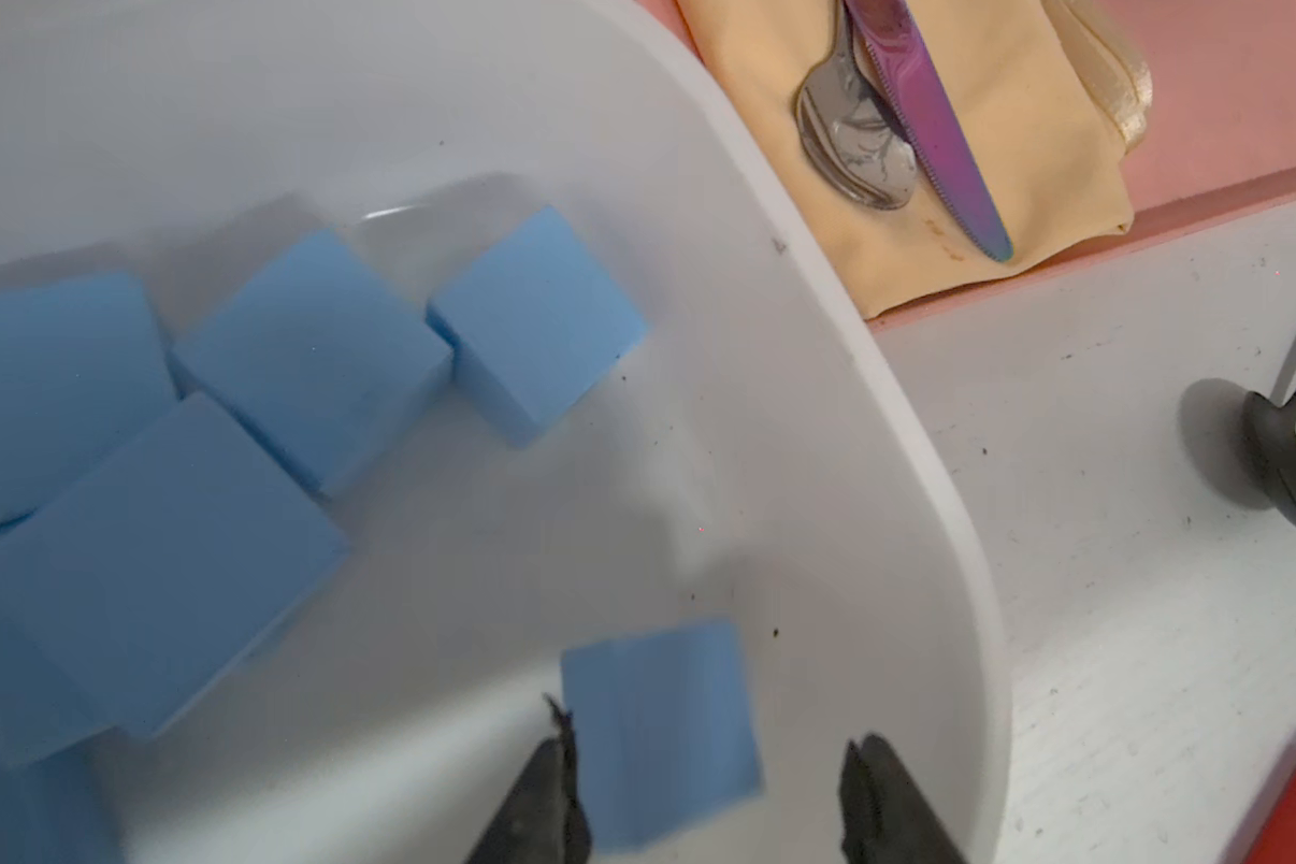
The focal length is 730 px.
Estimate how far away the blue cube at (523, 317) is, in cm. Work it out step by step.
True span ≈ 3.0 cm
Opposite edges: (477, 260), (585, 392)
Apparent span = √((585 - 477)² + (392 - 260)²) = 171 px
Distance from the camera = focal length × true span / apparent span = 730 × 3.0 / 171 = 12.8 cm
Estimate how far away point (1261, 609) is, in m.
0.23
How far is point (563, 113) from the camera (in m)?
0.13
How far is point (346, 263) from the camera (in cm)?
12.3
